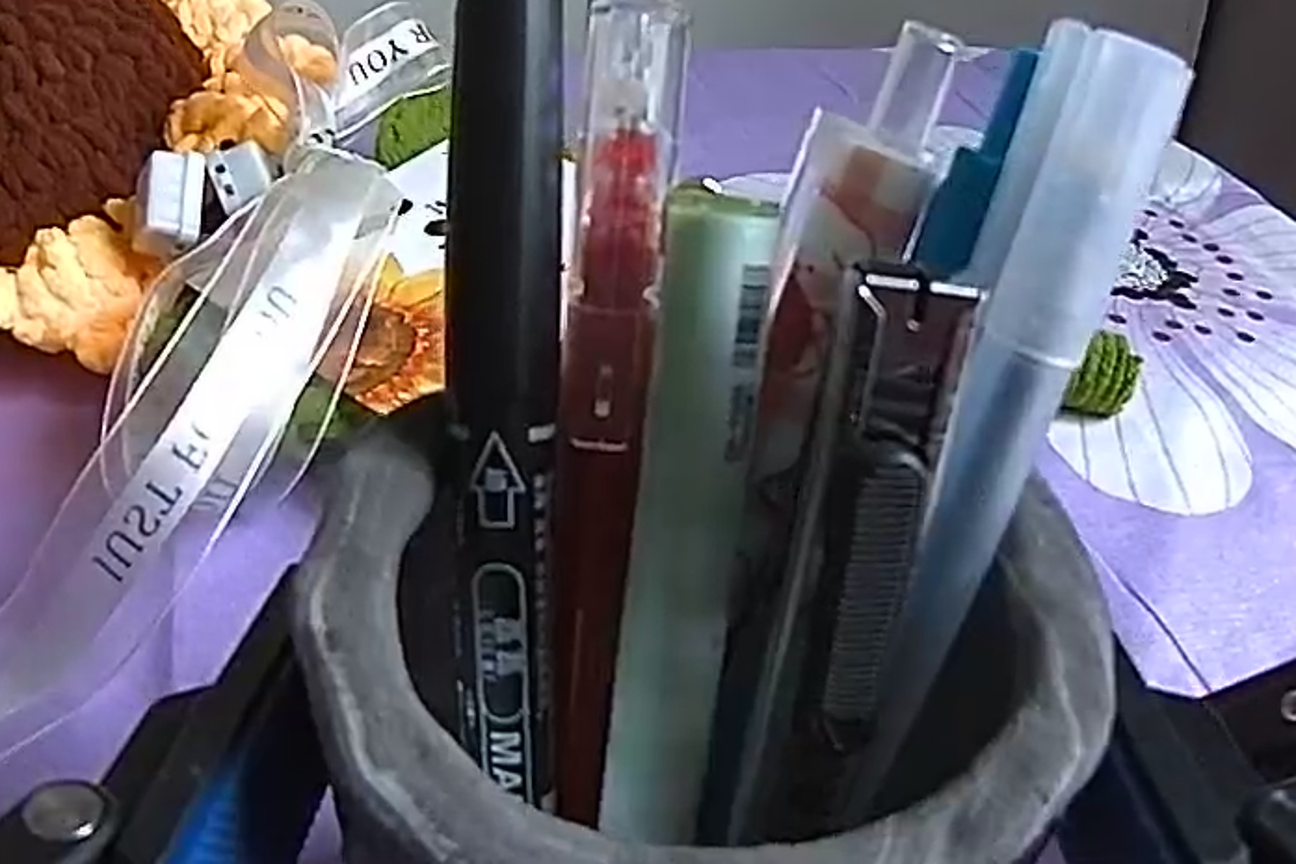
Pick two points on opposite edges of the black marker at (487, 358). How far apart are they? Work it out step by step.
Real span ≈ 1.0 cm
Edges: (447, 358), (558, 359)
Span in pixels = √((558 - 447)² + (359 - 358)²) = 111 px
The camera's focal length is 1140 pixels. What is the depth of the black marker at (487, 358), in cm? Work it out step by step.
Depth = focal length · real span / span in pixels = 1140 · 1.0 / 111 = 10.3 cm
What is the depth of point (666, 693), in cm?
10.4
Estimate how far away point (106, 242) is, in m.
0.257
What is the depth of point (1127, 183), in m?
0.088
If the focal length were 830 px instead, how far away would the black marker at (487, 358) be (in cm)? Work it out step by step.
Depth = focal length · real span / span in pixels = 830 · 1.0 / 111 = 7.5 cm
